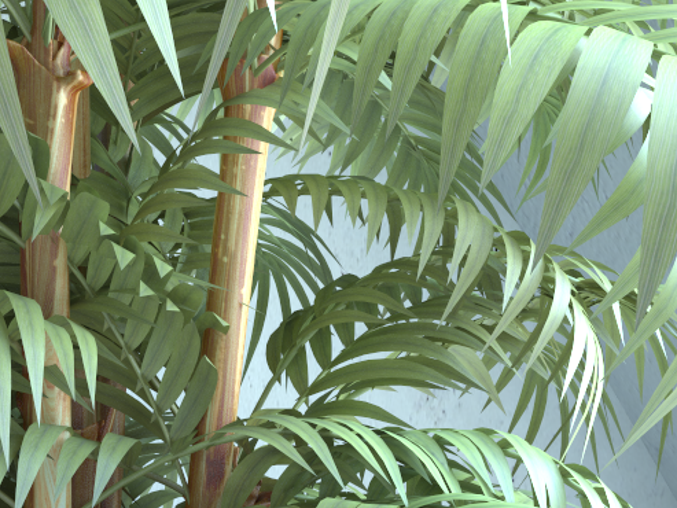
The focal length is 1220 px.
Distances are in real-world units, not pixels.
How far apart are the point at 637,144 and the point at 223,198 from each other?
117cm

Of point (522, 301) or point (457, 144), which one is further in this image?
point (522, 301)

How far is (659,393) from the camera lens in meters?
0.41

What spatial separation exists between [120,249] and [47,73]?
0.32ft

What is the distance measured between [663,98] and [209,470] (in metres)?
0.41

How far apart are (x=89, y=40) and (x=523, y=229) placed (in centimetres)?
188

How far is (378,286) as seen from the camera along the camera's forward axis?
2.67 feet

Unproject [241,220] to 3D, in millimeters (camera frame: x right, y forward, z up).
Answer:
(-52, 646, 18)

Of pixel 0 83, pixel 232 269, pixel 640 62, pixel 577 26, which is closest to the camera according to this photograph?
pixel 0 83

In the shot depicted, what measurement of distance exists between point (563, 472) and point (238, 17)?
47 centimetres

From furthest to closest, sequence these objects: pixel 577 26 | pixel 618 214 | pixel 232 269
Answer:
pixel 232 269, pixel 618 214, pixel 577 26

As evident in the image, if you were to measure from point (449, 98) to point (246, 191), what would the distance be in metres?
0.30

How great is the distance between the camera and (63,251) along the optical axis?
603 millimetres

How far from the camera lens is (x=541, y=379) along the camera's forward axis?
0.94 metres

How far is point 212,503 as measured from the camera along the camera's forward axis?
2.14 ft

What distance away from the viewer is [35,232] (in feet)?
1.69

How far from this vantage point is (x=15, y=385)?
23.5 inches

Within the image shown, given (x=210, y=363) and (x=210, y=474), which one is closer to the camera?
(x=210, y=363)

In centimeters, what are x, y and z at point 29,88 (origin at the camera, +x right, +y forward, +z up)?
(-15, 58, 8)

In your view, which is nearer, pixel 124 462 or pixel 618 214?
pixel 618 214

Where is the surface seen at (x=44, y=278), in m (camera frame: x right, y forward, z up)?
(-0.15, 0.60, -0.01)

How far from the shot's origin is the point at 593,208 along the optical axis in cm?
190

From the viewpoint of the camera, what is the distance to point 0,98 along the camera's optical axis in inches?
9.5
